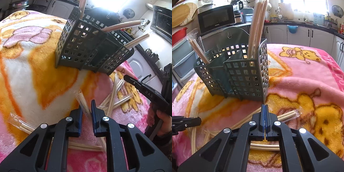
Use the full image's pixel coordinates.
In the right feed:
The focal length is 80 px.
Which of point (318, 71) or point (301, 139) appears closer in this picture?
point (301, 139)

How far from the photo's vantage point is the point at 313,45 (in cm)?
98.5

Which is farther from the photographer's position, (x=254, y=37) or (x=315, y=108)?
(x=315, y=108)

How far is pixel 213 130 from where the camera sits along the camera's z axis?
0.145 m

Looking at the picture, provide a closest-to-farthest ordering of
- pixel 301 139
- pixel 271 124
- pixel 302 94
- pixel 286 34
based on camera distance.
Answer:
1. pixel 301 139
2. pixel 271 124
3. pixel 302 94
4. pixel 286 34

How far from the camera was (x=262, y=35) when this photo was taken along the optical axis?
4.348 ft

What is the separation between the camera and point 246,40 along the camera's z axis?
0.160 m

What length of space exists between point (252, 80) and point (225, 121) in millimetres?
112

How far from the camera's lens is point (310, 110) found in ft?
0.469

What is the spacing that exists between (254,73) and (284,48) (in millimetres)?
383

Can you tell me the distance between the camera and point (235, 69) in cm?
13.4

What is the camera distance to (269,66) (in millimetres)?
289

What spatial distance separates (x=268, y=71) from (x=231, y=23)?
2.795 ft

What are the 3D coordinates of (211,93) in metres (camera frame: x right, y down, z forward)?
(-0.145, 0.022, 0.222)

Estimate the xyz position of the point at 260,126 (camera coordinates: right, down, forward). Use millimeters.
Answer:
(2, 42, 76)

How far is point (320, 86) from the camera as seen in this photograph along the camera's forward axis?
16.5 cm

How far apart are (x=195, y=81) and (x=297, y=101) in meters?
0.451
